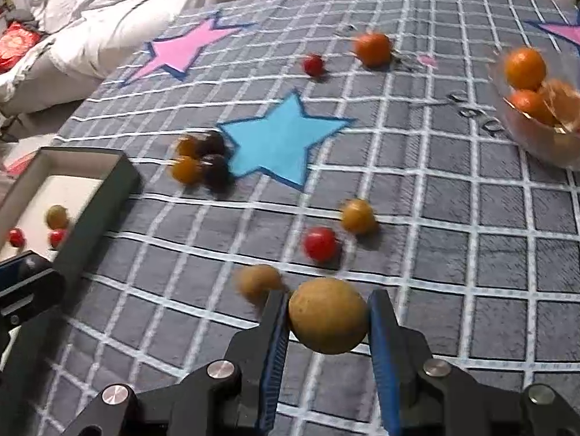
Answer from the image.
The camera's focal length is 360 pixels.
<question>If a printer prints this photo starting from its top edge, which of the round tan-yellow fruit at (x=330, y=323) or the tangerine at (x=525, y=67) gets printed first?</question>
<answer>the tangerine</answer>
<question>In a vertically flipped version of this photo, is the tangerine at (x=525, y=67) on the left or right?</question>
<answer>right</answer>
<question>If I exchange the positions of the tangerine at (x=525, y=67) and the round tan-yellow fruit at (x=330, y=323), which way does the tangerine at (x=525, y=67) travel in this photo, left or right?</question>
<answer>left</answer>
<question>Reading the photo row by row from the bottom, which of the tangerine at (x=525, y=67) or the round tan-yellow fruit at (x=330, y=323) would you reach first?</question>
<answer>the round tan-yellow fruit</answer>
